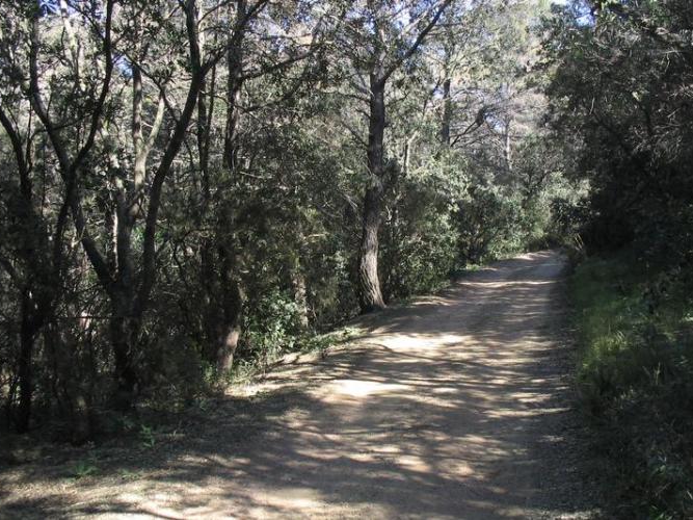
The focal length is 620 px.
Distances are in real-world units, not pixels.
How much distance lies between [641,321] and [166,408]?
637cm

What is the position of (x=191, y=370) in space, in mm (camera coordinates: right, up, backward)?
(-1889, -1351, -7597)

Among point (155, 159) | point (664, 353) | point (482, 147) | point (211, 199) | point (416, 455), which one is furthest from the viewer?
point (482, 147)

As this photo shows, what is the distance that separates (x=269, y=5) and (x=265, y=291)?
174 inches

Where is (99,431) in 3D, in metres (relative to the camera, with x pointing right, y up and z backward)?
(-2.64, -1.83, -6.67)

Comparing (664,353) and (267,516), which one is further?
(664,353)

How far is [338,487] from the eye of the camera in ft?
16.7

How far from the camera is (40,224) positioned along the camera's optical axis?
255 inches

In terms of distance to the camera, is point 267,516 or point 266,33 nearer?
point 267,516

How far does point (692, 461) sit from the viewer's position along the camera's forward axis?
4.22 metres

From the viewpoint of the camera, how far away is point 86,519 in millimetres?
4550

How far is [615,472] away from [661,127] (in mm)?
8026

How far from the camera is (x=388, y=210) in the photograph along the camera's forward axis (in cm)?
1825

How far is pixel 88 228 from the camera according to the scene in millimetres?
8391

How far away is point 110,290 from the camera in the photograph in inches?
288

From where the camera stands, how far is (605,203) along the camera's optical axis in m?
19.5

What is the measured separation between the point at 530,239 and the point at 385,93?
79.5ft

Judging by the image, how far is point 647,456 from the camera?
4.54m

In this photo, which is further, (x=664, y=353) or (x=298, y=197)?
(x=298, y=197)

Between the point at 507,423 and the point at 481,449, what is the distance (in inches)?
30.0

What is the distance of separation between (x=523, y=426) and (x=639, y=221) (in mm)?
10490

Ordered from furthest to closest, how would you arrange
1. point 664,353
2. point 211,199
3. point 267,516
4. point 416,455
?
point 211,199 > point 664,353 > point 416,455 > point 267,516

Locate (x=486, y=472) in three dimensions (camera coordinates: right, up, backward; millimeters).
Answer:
(1196, -1812, -5261)
